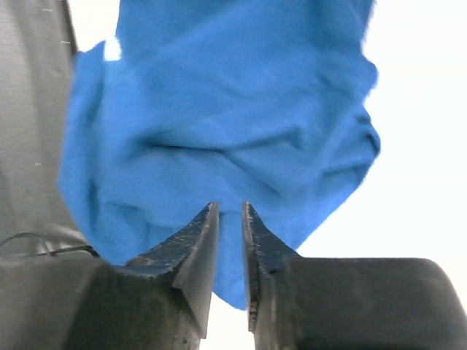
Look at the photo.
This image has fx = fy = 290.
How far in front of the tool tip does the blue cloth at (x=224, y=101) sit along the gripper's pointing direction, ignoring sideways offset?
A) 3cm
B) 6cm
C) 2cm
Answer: B
